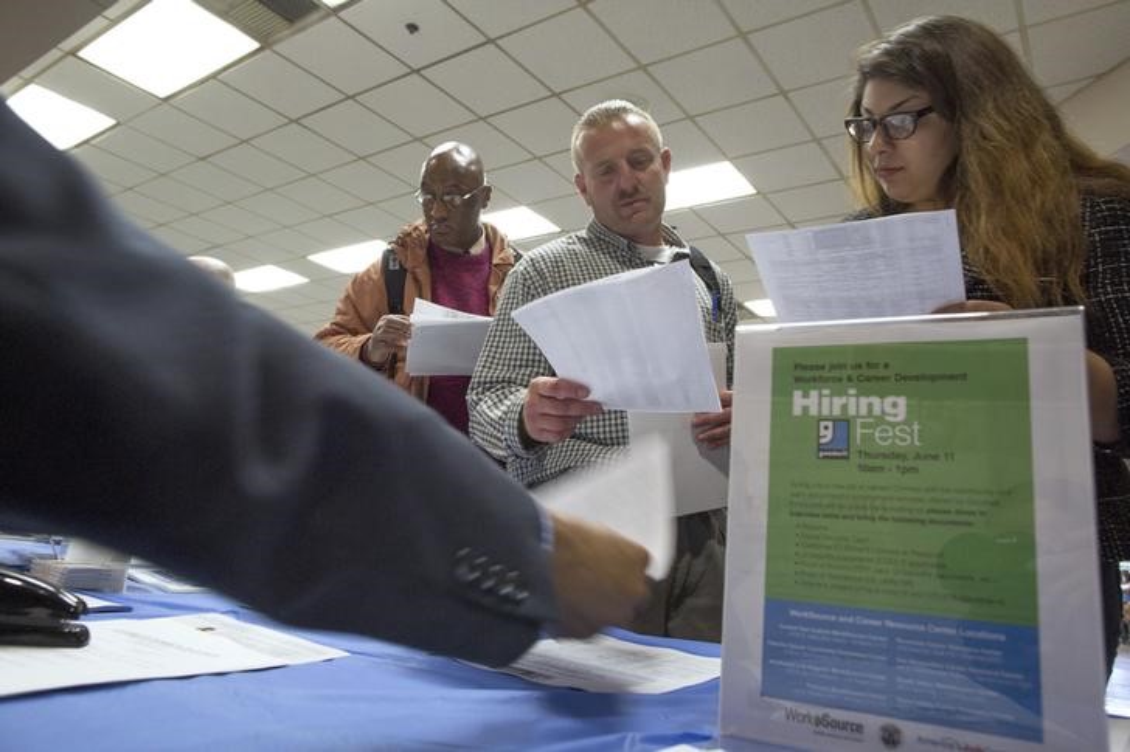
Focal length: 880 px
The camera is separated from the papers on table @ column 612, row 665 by 92.0 centimetres.
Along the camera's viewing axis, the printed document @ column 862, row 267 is 95.3 centimetres out.
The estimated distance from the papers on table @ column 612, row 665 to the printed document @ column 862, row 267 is 50.3 centimetres.
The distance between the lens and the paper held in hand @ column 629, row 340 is 101.3 centimetres.
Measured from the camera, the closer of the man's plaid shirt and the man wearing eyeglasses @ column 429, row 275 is the man's plaid shirt.
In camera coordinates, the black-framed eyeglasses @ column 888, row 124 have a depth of 125.3 centimetres.
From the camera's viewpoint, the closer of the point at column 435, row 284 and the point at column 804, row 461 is the point at column 804, row 461.
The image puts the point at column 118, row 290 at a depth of 49.5 centimetres.
